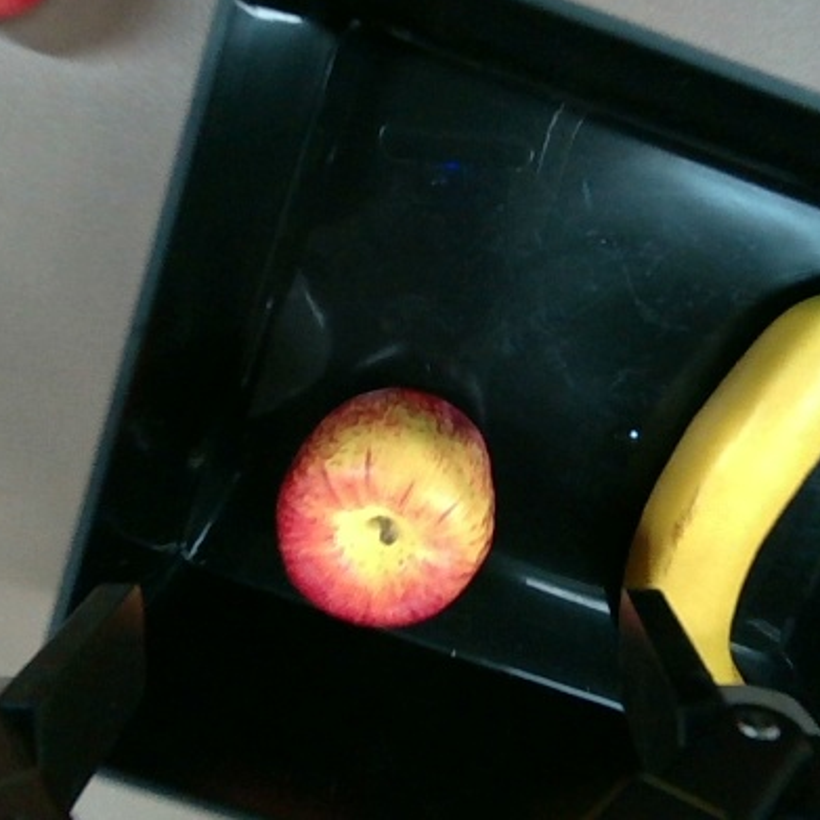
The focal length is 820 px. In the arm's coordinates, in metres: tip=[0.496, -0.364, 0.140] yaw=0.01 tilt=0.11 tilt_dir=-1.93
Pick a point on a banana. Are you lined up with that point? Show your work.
Banana: pixel (791, 395)
Going straight down, the gripper lands at: (409, 477)
Error right in the image ≈ 0.123 m
Error up in the image ≈ 0.017 m
Image right, in the arm's axes = (cos(yaw), sin(yaw)) = (cos(0.01), sin(0.01)) = (1.000, 0.010)
Image up, in the arm's axes = (-sin(yaw), cos(yaw)) = (-0.010, 1.000)
Move = error right × image right + error up × image up = 0.123 × (1.000, 0.010) + 0.017 × (-0.010, 1.000) = (0.123, 0.018) m
New position = tip + move = (0.496, -0.364) + (0.123, 0.018) = (0.619, -0.346) m
Length of the move = √(0.123² + 0.018²) = 0.124 m
Lined up (within 0.02 m)? 0.124 ≥ 0.02, so no
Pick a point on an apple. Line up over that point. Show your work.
Apple: pixel (386, 500)
Going straight down, the gripper lands at: (409, 477)
Error right in the image ≈ -0.007 m
Error up in the image ≈ -0.007 m
Image right, in the arm's axes = (cos(yaw), sin(yaw)) = (cos(0.01), sin(0.01)) = (1.000, 0.010)
Image up, in the arm's axes = (-sin(yaw), cos(yaw)) = (-0.010, 1.000)
Move = error right × image right + error up × image up = -0.007 × (1.000, 0.010) + (-0.007) × (-0.010, 1.000) = (-0.007, -0.007) m
New position = tip + move = (0.496, -0.364) + (-0.007, -0.007) = (0.489, -0.371) m
Length of the move = √((-0.007)² + (-0.007)²) = 0.010 m
Lined up before the move (within 0.02 m)? 0.010 < 0.02, so yes
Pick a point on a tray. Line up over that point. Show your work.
Tray: pixel (479, 191)
Going straight down, the gripper lands at: (409, 477)
Error right in the image ≈ 0.023 m
Error up in the image ≈ 0.083 m
Image right, in the arm's axes = (cos(yaw), sin(yaw)) = (cos(0.01), sin(0.01)) = (1.000, 0.010)
Image up, in the arm's axes = (-sin(yaw), cos(yaw)) = (-0.010, 1.000)
Move = error right × image right + error up × image up = 0.023 × (1.000, 0.010) + 0.083 × (-0.010, 1.000) = (0.022, 0.083) m
New position = tip + move = (0.496, -0.364) + (0.022, 0.083) = (0.518, -0.281) m
Length of the move = √(0.022² + 0.083²) = 0.086 m
Lined up before the move (within 0.02 m)? 0.086 ≥ 0.02, so no
